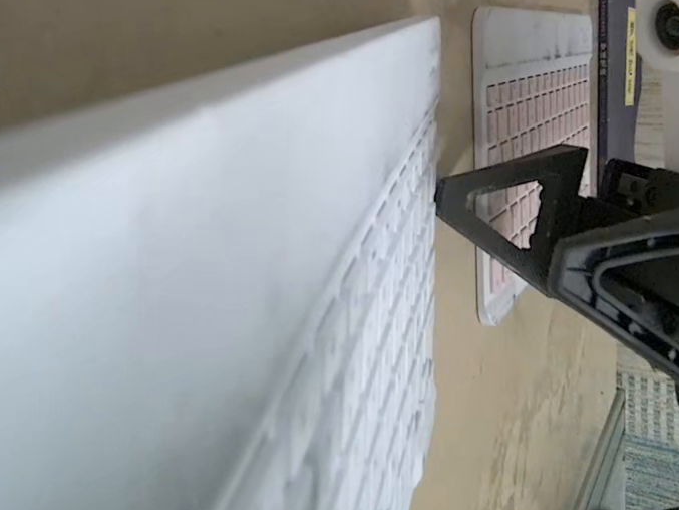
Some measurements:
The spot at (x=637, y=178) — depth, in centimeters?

28.5 centimeters

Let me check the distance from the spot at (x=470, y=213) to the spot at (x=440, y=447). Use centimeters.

9.1 centimeters

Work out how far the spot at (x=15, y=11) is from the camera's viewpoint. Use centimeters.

11.3 centimeters

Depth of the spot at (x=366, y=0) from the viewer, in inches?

7.8 inches

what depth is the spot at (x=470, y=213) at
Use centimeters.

26.1 centimeters

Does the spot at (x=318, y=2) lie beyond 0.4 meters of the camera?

no

